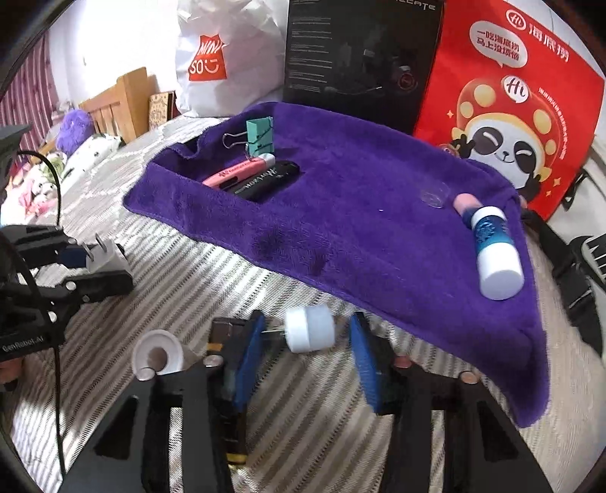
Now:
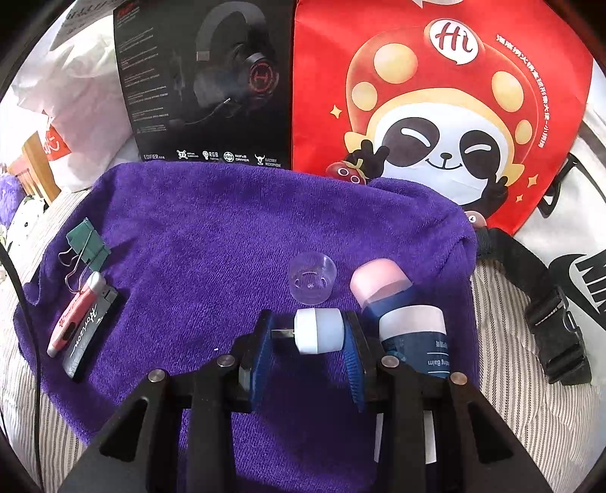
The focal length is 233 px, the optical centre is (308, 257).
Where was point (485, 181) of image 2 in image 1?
[527, 175]
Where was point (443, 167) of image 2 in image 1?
[504, 160]
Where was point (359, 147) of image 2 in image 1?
[459, 137]
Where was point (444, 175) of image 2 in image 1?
[504, 165]
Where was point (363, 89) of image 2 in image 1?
[466, 105]
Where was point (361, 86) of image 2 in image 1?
[465, 103]
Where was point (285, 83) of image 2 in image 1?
[421, 89]
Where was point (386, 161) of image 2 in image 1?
[473, 149]
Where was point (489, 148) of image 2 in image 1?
[530, 154]
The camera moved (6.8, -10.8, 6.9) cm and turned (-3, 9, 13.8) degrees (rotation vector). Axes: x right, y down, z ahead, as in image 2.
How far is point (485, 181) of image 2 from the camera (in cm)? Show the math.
In image 1: (527, 175)
Lens distortion: too large to triangulate
Depth: about 13.5 cm
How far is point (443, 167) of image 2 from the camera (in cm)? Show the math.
In image 1: (504, 160)
Lens distortion: too large to triangulate
Depth: about 13.9 cm
